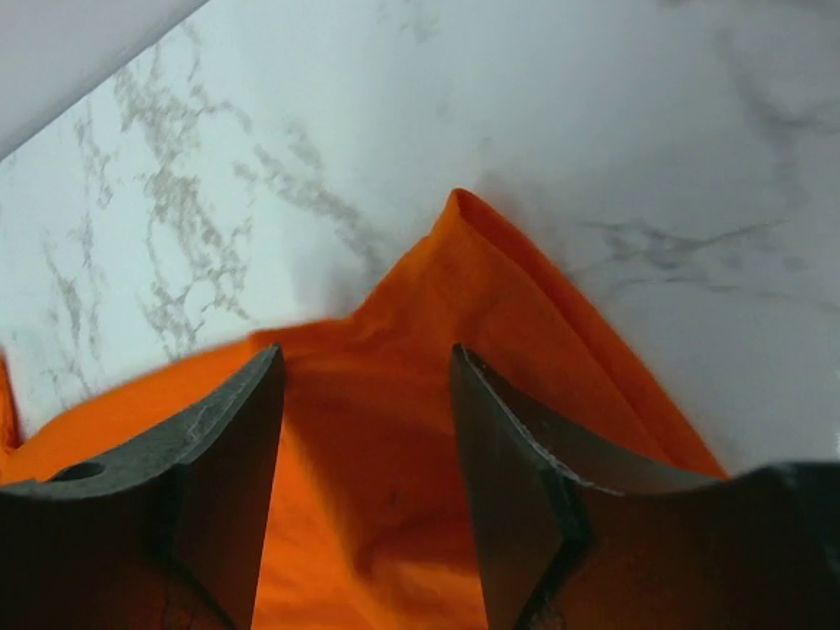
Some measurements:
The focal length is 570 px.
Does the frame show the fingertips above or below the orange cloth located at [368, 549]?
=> above
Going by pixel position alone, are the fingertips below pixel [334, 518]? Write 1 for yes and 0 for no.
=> 0
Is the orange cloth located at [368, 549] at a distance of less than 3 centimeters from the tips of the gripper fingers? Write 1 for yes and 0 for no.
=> 0
